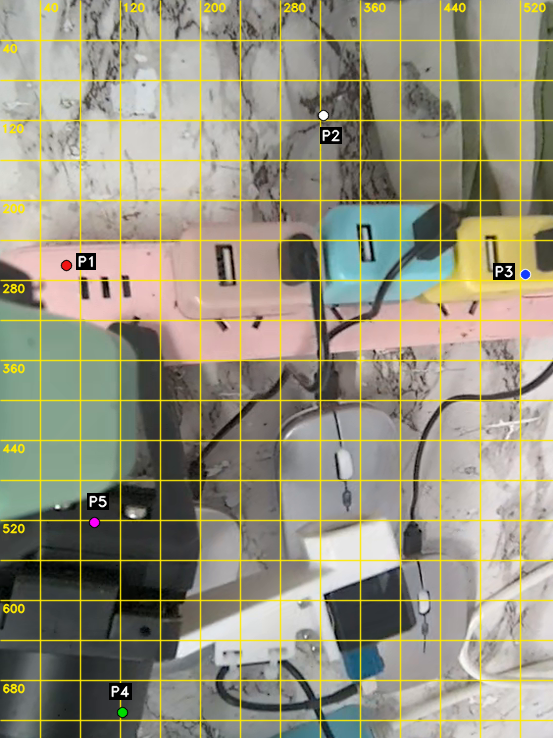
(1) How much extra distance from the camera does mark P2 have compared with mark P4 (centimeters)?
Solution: Roughly 4.8 centimetres.
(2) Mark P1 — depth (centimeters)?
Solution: It's 22.8 centimetres away.
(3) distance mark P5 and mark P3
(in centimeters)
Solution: Close to 15.3 centimetres.
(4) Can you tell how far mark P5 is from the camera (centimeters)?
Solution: 20.5 centimetres, roughly.
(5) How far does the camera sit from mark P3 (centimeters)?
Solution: 22.1 centimetres, roughly.
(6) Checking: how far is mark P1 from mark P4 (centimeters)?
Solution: Roughly 14.2 centimetres in a straight line.
